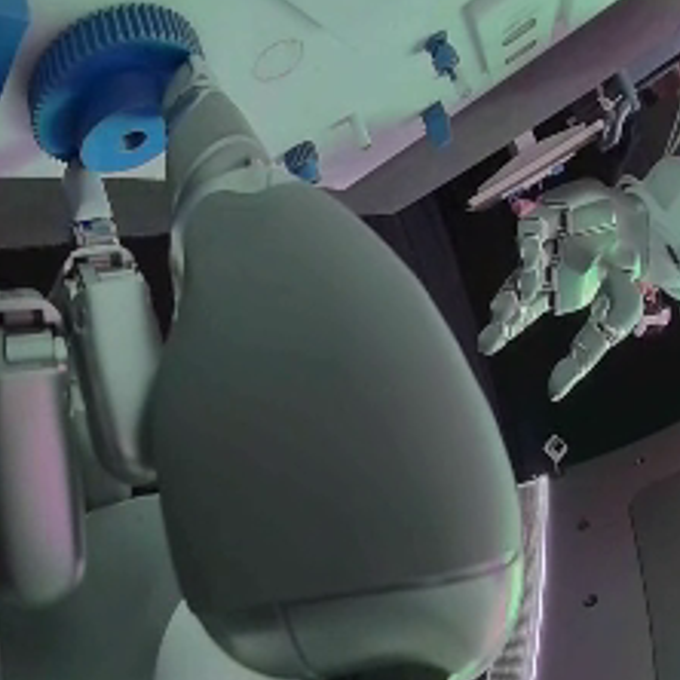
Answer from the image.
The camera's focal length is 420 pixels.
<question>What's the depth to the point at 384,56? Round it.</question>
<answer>19cm, roughly.</answer>
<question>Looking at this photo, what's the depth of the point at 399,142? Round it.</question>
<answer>About 36cm.</answer>
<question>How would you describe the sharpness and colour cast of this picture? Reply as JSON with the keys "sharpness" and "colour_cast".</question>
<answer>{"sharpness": "somewhat soft", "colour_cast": "green and purple tints"}</answer>
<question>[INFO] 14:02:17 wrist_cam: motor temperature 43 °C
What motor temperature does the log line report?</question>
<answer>The log line reports a motor temperature of 43 °C.</answer>
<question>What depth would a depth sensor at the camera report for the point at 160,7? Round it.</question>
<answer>The point at 160,7 sits about 9cm away.</answer>
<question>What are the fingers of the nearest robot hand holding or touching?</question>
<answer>A blue toothed wheel</answer>
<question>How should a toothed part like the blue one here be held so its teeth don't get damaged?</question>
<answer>Gently, without squeezing the teeth</answer>
